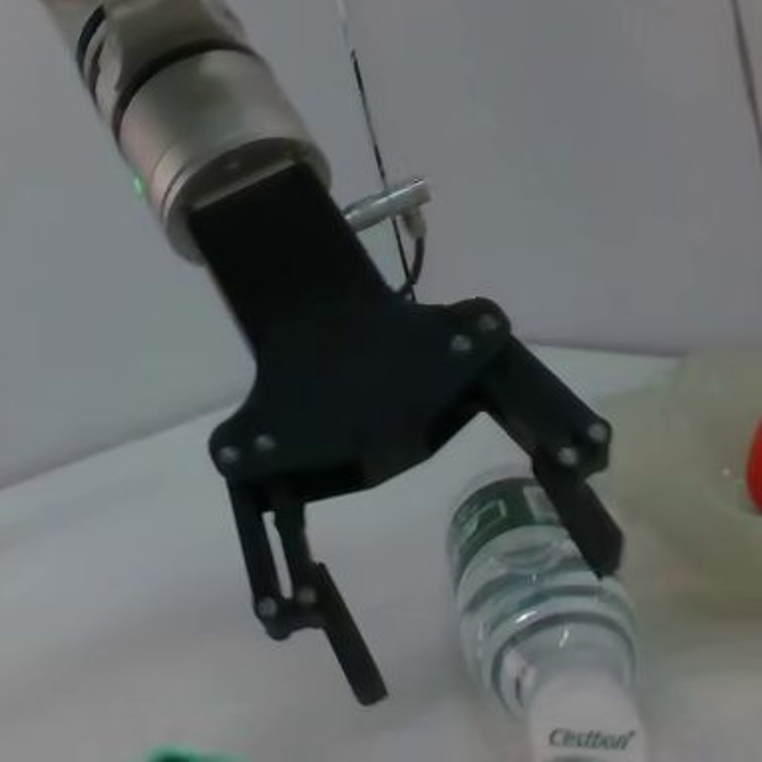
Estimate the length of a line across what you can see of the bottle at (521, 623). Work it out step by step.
Physical span: about 6.1 cm
Edge pixels: (458, 633), (631, 608)
Apparent span = sqrt((631 - 458)^2 + (633 - 608)^2) = 175 px
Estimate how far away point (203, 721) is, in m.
0.470
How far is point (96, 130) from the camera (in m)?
0.934
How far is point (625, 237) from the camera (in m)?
0.846
